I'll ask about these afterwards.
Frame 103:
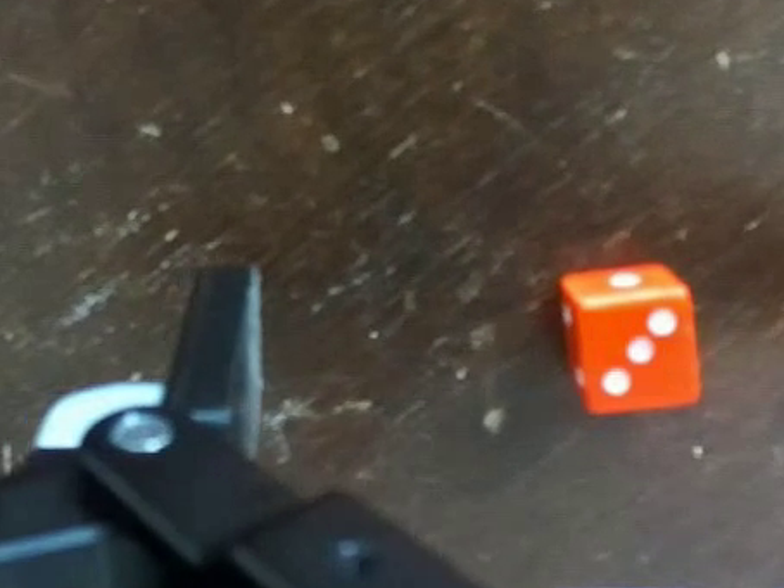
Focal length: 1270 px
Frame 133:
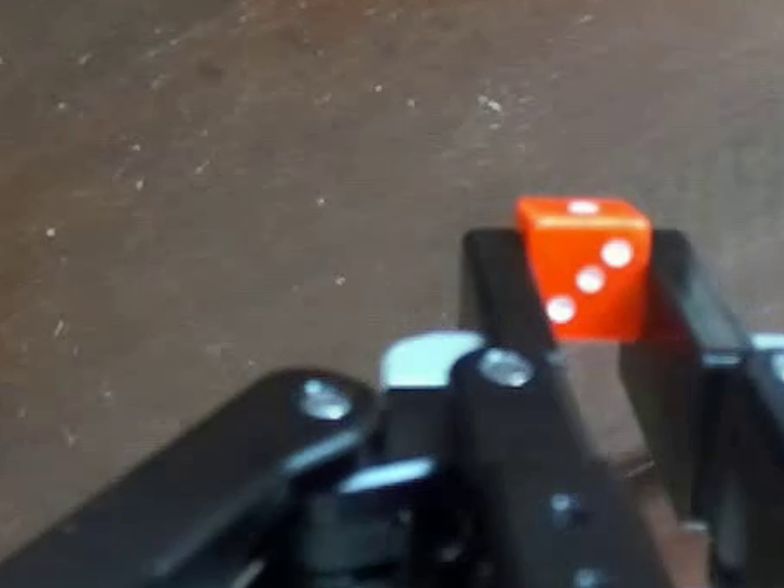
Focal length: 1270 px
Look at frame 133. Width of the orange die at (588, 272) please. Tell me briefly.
The real-world width of the orange die at (588, 272) is close to 14mm.
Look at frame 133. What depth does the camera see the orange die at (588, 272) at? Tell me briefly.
The estimated depth of the orange die at (588, 272) from the camera is 160mm.
